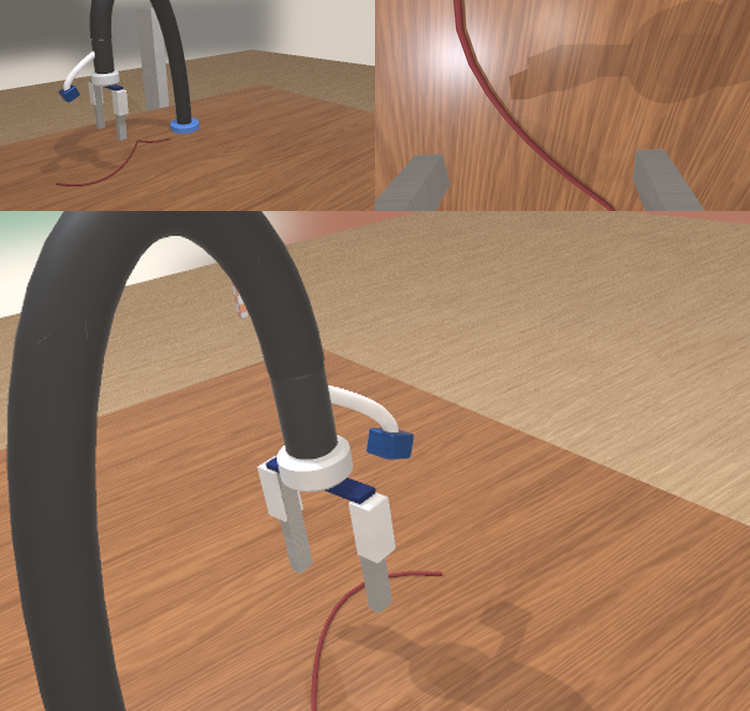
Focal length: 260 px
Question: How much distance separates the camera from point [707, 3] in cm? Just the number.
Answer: 17.3

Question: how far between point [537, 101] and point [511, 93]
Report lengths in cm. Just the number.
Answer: 2.0

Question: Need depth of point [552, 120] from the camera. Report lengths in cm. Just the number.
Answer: 20.2

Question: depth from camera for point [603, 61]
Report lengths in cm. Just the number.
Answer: 18.6

